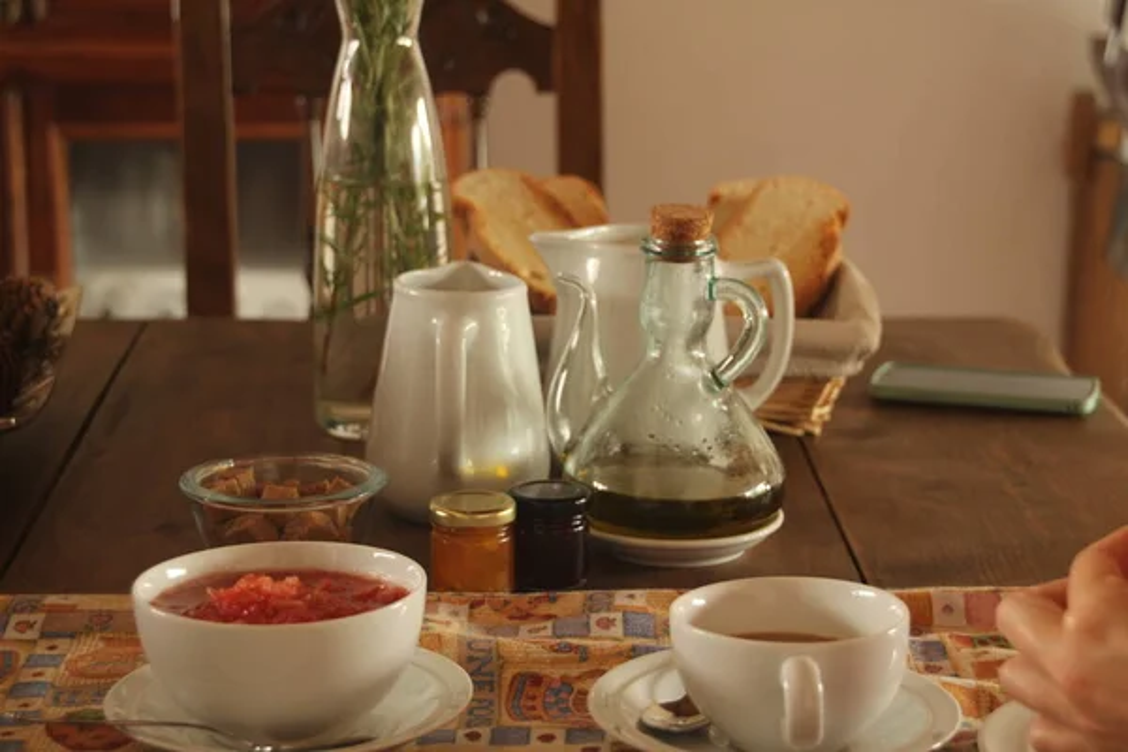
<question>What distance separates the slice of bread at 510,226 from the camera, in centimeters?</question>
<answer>Roughly 205.1 centimeters.</answer>
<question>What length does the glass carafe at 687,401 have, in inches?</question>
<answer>It's 7.1 inches long.</answer>
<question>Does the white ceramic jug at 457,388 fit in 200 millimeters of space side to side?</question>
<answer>Yes</answer>
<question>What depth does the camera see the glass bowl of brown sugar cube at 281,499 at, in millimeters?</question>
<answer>I'd estimate 1494 millimeters.</answer>
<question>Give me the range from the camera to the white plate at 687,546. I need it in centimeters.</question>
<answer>Roughly 152.5 centimeters from the viewpoint.</answer>
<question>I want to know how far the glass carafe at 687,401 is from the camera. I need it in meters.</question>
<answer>The camera is 1.542 meters from the glass carafe at 687,401.</answer>
